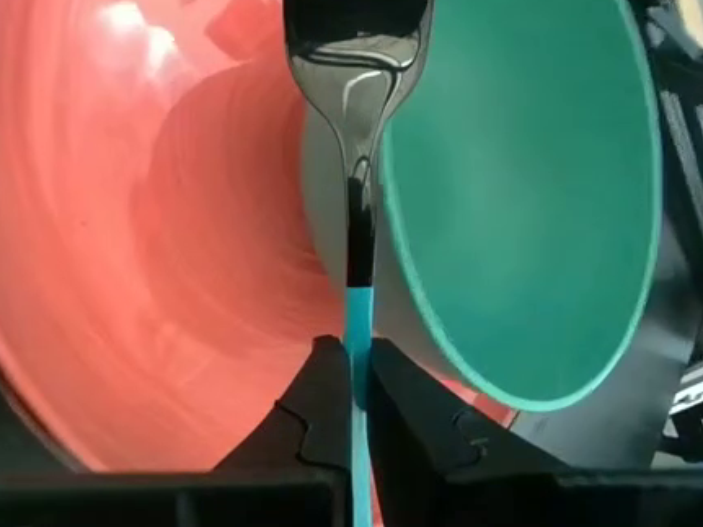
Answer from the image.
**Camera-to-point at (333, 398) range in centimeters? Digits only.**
7.6

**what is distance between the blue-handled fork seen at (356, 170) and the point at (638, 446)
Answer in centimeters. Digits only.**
38.1

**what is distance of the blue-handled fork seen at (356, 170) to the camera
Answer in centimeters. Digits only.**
9.4

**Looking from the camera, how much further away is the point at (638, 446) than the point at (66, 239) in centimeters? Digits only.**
25.2

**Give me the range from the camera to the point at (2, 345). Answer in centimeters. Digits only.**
11.2

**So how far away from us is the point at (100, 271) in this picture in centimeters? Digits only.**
13.9

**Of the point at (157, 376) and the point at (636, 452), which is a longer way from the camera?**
point at (636, 452)

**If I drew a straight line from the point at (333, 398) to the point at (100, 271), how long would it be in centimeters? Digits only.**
9.3

